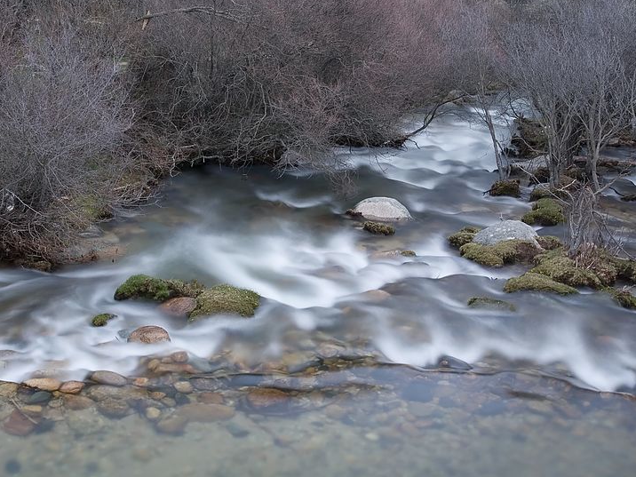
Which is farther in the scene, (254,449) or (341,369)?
(341,369)

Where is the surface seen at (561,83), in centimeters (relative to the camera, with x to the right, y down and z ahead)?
(431, -273, 1282)

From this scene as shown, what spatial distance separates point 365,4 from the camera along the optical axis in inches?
569

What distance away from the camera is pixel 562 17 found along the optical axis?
15123 mm

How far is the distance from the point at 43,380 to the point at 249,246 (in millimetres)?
4719

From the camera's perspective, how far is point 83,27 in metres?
13.3

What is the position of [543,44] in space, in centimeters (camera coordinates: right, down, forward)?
(420, -361, 1353)

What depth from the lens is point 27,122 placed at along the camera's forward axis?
884 centimetres

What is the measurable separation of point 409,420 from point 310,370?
1266 millimetres

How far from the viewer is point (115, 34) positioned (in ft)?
44.1

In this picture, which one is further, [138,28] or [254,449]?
[138,28]

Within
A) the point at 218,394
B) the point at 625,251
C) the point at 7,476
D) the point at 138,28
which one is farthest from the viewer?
the point at 138,28

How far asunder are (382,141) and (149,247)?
6.97 meters

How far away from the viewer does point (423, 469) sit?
19.4 feet

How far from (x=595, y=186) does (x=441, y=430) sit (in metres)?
7.96

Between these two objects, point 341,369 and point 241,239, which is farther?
point 241,239

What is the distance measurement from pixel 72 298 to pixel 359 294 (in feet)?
12.0

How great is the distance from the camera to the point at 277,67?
1369cm

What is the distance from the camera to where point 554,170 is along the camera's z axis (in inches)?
556

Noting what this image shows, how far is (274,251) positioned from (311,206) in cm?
235

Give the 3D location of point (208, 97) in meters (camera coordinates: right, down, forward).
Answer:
(-2.16, -2.78, 13.98)

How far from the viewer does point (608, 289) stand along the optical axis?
9.47 m

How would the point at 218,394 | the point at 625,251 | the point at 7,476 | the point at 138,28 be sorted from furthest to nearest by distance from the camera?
the point at 138,28, the point at 625,251, the point at 218,394, the point at 7,476
